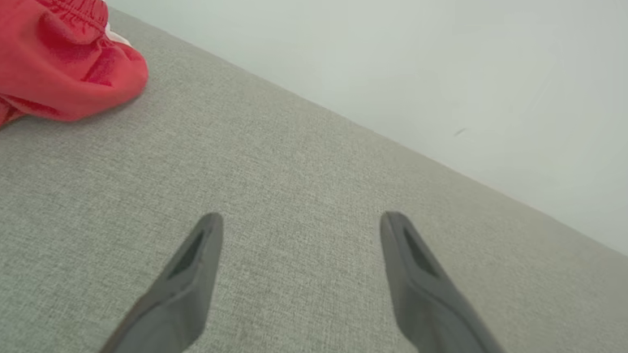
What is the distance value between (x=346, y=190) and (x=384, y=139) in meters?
0.16

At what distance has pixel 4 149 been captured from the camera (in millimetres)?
204

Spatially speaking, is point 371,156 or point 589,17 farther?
point 589,17

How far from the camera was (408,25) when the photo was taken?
54.9 cm

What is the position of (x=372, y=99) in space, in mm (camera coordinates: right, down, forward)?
(87, -113, 602)

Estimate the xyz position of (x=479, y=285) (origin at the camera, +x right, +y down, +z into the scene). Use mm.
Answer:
(123, 81, 290)

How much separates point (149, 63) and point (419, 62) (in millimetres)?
374

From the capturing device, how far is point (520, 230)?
0.41 meters

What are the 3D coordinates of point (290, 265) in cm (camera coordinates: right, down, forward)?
(-1.4, 5.2, 22.4)

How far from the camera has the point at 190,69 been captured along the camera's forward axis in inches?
14.35

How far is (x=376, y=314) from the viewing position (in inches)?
8.83

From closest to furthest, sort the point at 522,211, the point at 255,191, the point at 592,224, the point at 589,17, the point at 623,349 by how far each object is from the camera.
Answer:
the point at 255,191
the point at 623,349
the point at 522,211
the point at 589,17
the point at 592,224

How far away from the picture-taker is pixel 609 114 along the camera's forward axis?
1.941 ft

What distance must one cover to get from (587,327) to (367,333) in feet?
0.73

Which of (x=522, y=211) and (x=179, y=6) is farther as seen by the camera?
(x=179, y=6)

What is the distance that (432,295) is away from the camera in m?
0.08

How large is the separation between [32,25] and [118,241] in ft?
0.37

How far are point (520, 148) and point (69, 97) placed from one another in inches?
24.17

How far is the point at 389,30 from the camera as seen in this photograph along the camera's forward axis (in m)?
0.55

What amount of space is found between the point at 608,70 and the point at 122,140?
624 mm

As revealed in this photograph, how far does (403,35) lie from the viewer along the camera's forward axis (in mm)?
555

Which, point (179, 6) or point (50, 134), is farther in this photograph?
point (179, 6)

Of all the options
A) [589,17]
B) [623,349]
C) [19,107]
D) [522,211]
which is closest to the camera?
[19,107]
